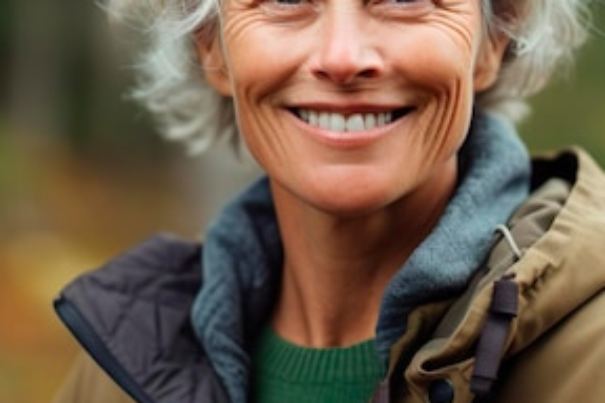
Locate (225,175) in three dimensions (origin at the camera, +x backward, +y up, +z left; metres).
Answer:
(-7.09, 0.13, 0.39)

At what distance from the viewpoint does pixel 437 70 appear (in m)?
1.87

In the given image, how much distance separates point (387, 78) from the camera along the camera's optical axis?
6.09 ft

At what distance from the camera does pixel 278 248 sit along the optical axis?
230 centimetres

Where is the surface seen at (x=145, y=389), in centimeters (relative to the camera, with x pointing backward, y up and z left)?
(-201, -27, 22)

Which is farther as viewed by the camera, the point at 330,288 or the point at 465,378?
the point at 330,288

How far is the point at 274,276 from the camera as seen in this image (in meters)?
2.27

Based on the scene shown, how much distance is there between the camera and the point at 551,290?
5.62ft

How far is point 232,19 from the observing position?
198cm

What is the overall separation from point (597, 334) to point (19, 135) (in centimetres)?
600

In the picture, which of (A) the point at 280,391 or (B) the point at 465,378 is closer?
(B) the point at 465,378

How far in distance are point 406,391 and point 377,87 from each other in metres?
0.41

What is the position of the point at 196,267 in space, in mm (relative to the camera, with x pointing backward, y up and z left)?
(-2297, -108, 173)

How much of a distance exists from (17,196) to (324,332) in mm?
5233

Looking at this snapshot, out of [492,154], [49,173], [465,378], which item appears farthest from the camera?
[49,173]

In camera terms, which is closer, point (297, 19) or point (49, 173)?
point (297, 19)

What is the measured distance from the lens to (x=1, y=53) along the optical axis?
7.37 metres

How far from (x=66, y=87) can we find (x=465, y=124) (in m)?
6.02

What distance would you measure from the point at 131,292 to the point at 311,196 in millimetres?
402

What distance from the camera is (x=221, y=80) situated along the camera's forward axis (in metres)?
2.20

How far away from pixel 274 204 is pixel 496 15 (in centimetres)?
52

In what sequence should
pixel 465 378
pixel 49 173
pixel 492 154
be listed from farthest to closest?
pixel 49 173, pixel 492 154, pixel 465 378

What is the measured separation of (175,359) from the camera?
2075mm
